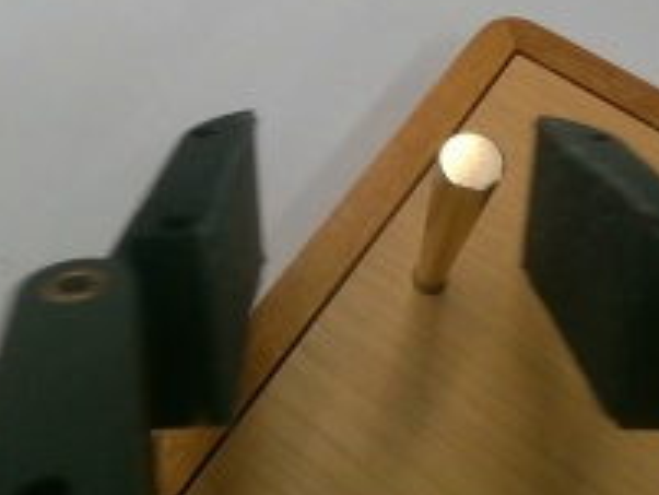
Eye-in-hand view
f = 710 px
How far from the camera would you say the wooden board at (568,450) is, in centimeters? approximately 12.9 cm
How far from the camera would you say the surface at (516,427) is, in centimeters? approximately 13.0 cm
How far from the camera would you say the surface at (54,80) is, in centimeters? approximately 16.0 cm
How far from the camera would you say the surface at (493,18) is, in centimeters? approximately 17.2 cm
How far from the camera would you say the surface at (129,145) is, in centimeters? approximately 15.4 cm
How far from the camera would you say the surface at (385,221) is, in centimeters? approximately 14.5 cm
